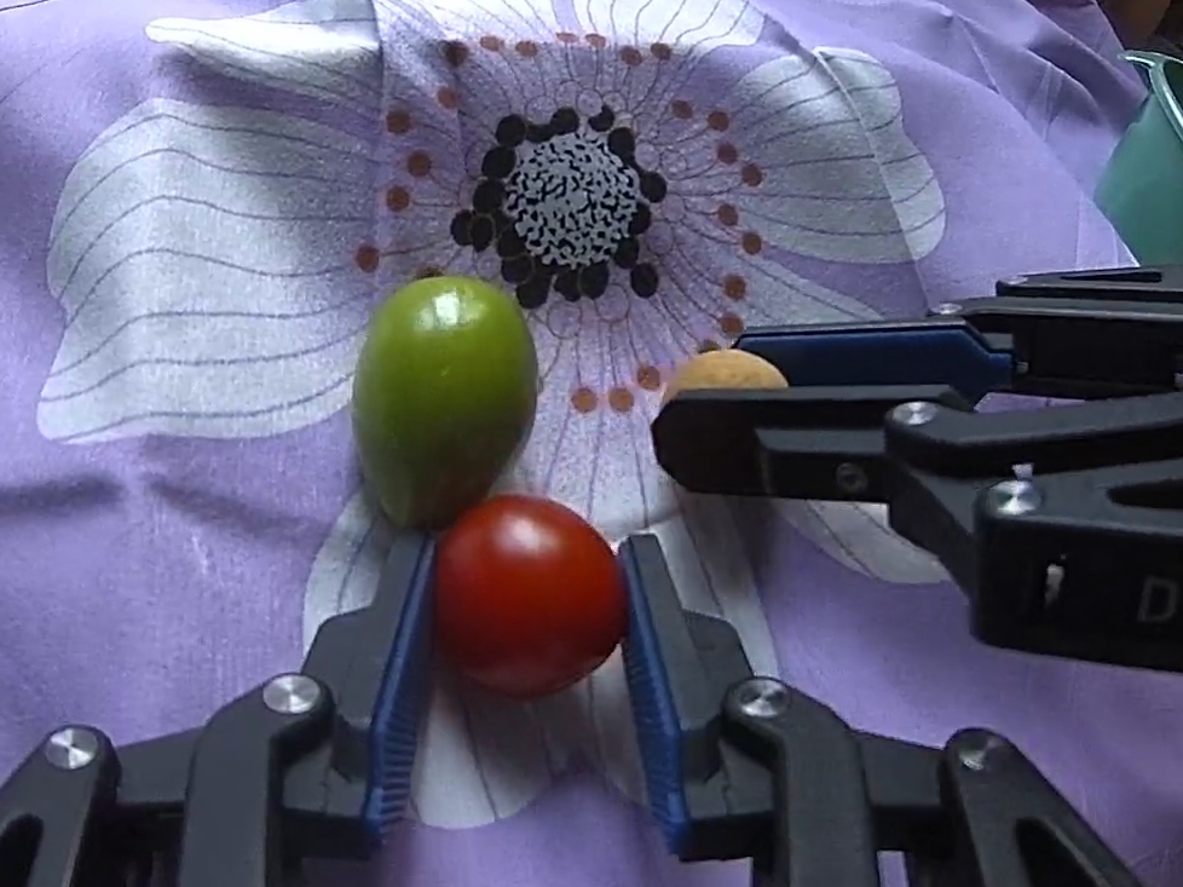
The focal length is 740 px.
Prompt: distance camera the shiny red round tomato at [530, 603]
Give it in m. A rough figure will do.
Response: Roughly 0.10 m

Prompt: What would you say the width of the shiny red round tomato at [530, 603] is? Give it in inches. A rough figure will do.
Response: Roughly 1 in

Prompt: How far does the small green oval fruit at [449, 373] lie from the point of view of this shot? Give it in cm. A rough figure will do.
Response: Roughly 12 cm

